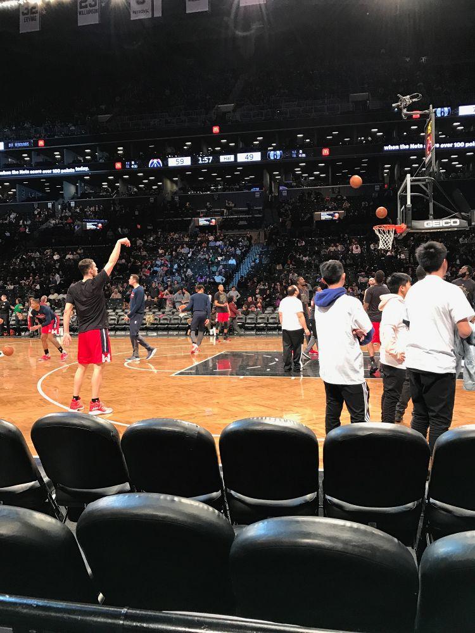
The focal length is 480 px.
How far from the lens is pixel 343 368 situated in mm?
3695

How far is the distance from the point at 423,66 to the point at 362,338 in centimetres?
3259

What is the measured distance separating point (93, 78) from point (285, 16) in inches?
585

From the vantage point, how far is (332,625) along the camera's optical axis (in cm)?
109

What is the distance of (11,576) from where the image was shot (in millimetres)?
1209

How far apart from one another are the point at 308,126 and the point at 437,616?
100ft

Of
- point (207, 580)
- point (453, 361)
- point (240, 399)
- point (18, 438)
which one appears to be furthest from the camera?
point (240, 399)

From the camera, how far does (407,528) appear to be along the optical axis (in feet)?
6.67

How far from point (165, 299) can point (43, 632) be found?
1927cm

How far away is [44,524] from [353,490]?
1273 mm

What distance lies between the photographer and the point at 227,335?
16.2 meters

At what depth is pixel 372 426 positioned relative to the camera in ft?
6.01

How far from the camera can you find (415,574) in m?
1.02

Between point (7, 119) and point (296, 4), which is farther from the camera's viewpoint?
point (7, 119)

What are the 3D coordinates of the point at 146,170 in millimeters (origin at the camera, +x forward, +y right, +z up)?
(32750, -6219, 9989)

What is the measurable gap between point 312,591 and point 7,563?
2.44 ft

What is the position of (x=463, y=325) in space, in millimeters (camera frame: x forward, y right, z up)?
(3264, 1540, -58)

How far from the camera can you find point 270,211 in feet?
101

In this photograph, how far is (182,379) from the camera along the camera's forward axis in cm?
827

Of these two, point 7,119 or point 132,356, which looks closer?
point 132,356

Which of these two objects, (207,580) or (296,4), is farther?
(296,4)

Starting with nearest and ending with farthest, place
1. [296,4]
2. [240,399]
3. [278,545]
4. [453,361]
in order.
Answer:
[278,545] < [453,361] < [240,399] < [296,4]

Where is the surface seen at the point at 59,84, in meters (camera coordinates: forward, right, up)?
(34.88, -12.95, 16.91)
